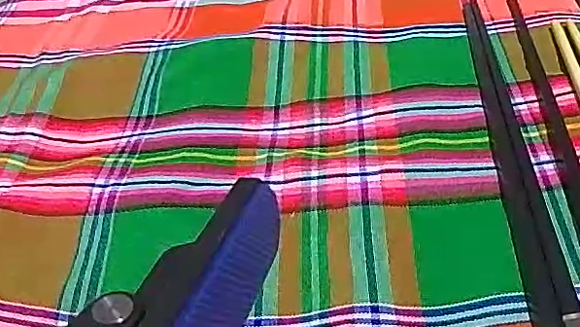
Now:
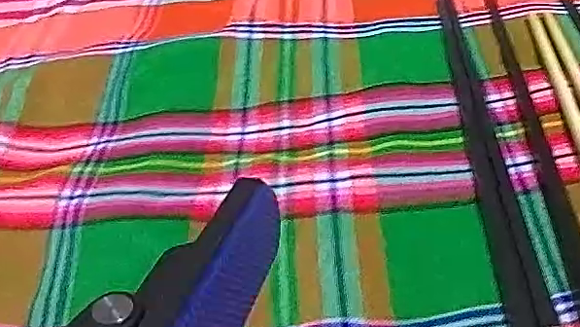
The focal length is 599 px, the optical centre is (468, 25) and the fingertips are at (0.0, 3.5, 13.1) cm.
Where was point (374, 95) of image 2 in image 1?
[403, 96]
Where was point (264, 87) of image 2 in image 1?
[296, 86]
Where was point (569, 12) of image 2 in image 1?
out of view
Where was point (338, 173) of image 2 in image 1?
[369, 168]
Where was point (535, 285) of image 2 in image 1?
[558, 275]
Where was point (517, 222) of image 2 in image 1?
[541, 216]
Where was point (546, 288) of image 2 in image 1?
[568, 278]
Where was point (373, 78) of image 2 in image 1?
[402, 80]
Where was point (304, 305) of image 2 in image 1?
[335, 290]
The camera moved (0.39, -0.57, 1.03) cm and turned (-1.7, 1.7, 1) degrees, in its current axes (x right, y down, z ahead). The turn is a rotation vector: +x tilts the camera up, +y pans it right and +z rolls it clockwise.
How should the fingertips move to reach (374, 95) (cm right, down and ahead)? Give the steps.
Match in image 1: (403, 96)
Lens distortion: too large to triangulate
Depth by eye ≈ 24.3 cm
Right of the camera = (x − centre x) × depth ÷ focal length = (374 − 468) × 24.3 ÷ 599 = -3.8 cm
Down from the camera = (y − centre y) × depth ÷ focal length = (95 − 25) × 24.3 ÷ 599 = 2.8 cm
Offset = (right, down, depth) − fingertips = (-3.8, 2.8, 24.3) − (0.0, 3.5, 13.1) = (-3.8, -0.7, 11.2) cm
Would closing now pinch that exact spot? no
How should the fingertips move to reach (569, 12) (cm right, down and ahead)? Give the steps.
Match in image 1: out of view, so can't triangulate
Depth by eye ≈ 30.0 cm
Right of the camera = (x − centre x) × depth ÷ focal length = (569 − 468) × 30.0 ÷ 599 = 5.1 cm
Down from the camera = (y − centre y) × depth ÷ focal length = (12 − 25) × 30.0 ÷ 599 = -0.7 cm
Offset = (right, down, depth) − fingertips = (5.1, -0.7, 30.0) − (0.0, 3.5, 13.1) = (5.1, -4.2, 16.9) cm
Would closing now pinch that exact spot? no
